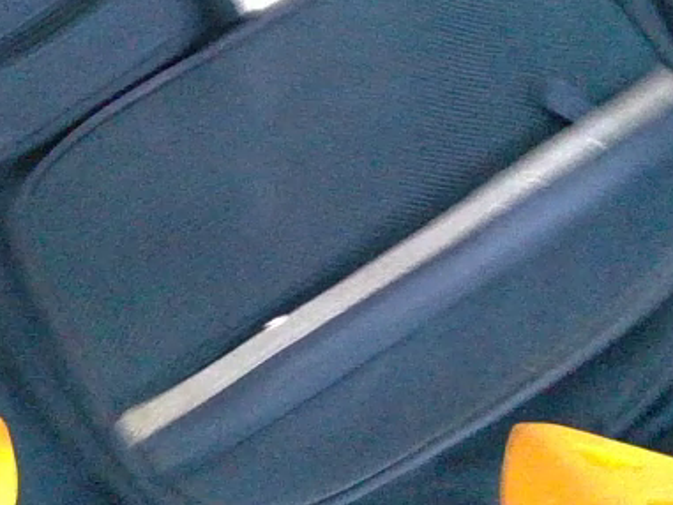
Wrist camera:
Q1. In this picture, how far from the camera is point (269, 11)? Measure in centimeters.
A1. Approximately 25.9 centimeters

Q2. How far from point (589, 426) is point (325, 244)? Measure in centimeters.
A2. Approximately 10.2 centimeters

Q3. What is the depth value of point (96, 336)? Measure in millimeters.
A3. Approximately 223 millimeters

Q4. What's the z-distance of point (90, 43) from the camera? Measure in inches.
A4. Approximately 9.8 inches

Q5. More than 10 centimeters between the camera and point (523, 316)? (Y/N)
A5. Y

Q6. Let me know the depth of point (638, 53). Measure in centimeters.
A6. Approximately 26.5 centimeters

